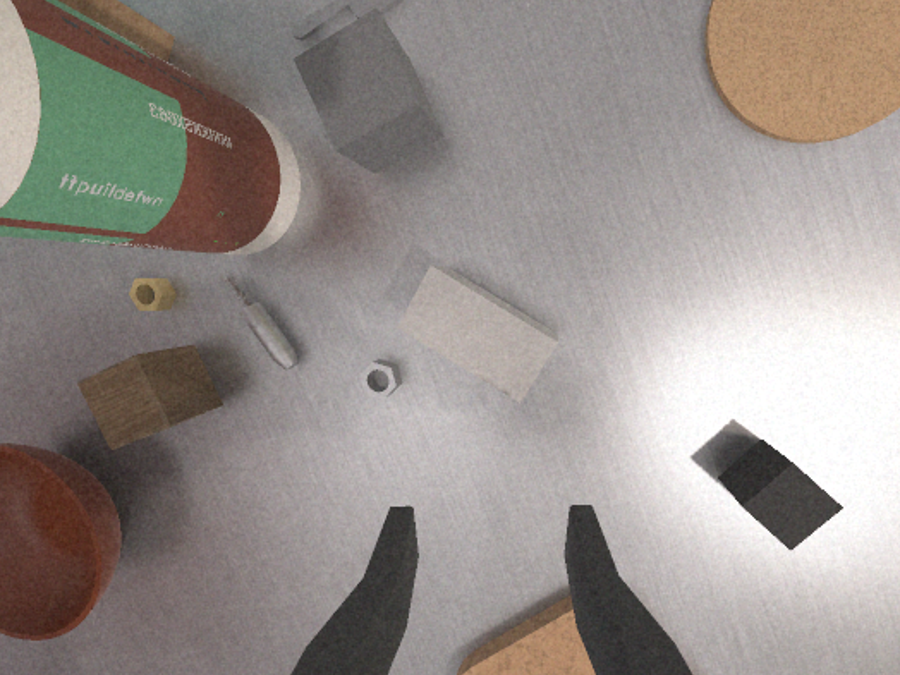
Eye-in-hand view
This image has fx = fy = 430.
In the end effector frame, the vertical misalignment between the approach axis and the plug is 0.022 metres up.
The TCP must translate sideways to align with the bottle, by 0.103 metres left.
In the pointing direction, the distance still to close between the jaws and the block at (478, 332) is 0.068 metres.
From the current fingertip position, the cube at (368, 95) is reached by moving 0.044 metres left, 0.118 metres up and 0.092 metres forward.
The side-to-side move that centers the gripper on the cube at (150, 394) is 0.150 metres left.
